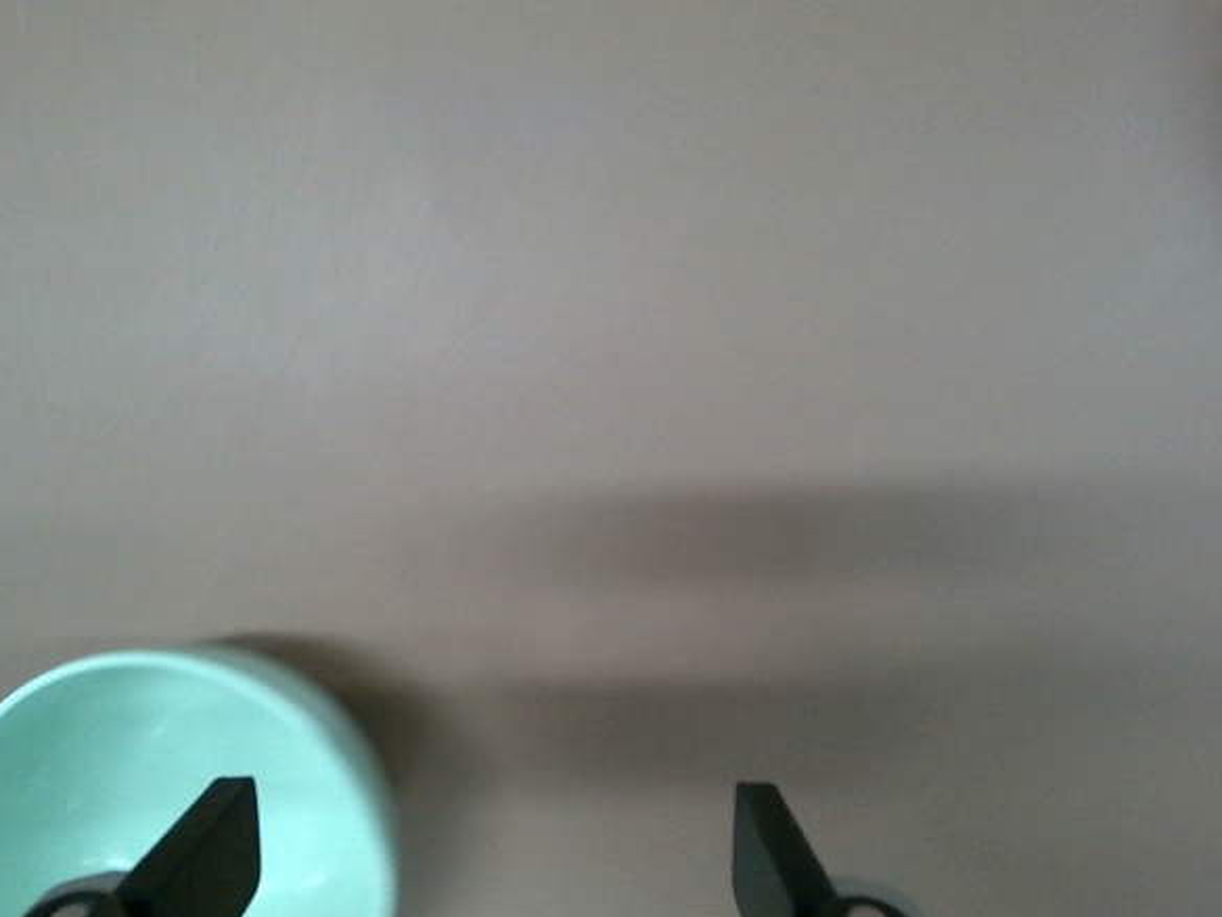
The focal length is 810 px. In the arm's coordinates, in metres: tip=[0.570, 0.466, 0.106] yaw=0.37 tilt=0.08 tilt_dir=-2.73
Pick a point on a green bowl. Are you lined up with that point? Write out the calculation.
Green bowl: pixel (134, 809)
Where the gripper would land: (547, 644)
Offset right in the image ≈ -0.139 m
Offset up in the image ≈ -0.054 m
Image right, in the arm's axes = (cos(yaw), sin(yaw)) = (cos(0.37), sin(0.37)) = (0.932, 0.362)
Image up, in the arm's axes = (-sin(yaw), cos(yaw)) = (-0.362, 0.932)
Move = offset right · image right + offset up · image up = -0.139 · (0.932, 0.362) + (-0.054) · (-0.362, 0.932) = (-0.110, -0.101) m
New position = tip + move = (0.570, 0.466) + (-0.110, -0.101) = (0.460, 0.365) m
Distance to move = √((-0.110)² + (-0.101)²) = 0.149 m
Lined up (within 0.02 m)? 0.149 ≥ 0.02, so no
